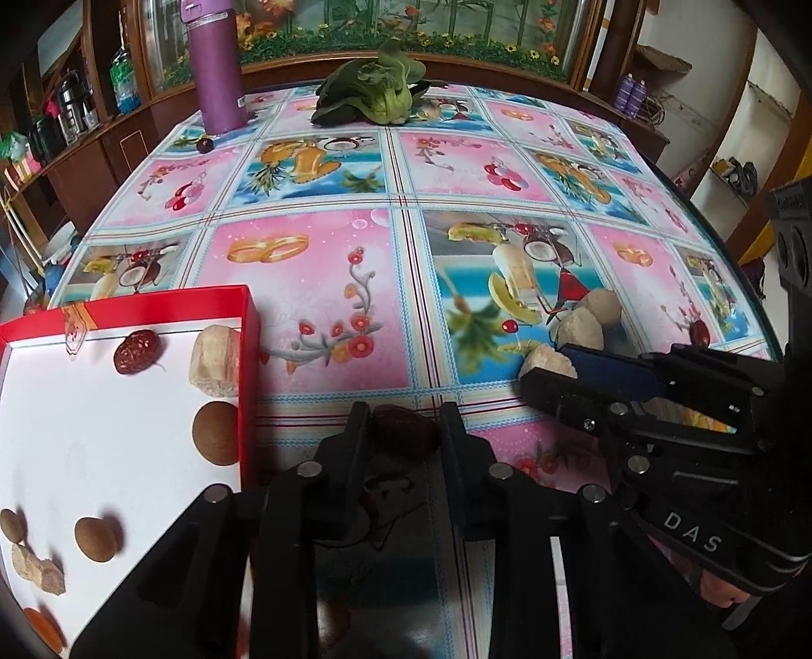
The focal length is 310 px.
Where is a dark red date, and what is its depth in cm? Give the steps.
Position in the image: (406, 434)
Edges: (397, 455), (410, 409)
Span in pixels = √((410 − 397)² + (455 − 409)²) = 48 px
Real span ≈ 1.9 cm
Distance from the camera = focal length × real span / span in pixels = 310 × 1.9 / 48 = 12.3 cm
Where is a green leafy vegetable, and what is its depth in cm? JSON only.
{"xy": [376, 97], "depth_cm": 25.4}
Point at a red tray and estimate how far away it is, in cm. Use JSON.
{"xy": [249, 355], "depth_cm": 11.8}
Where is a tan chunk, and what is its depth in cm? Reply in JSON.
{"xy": [216, 360], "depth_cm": 10.7}
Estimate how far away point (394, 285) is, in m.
0.166
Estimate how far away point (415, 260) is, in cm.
17.7
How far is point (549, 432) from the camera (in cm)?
12.8
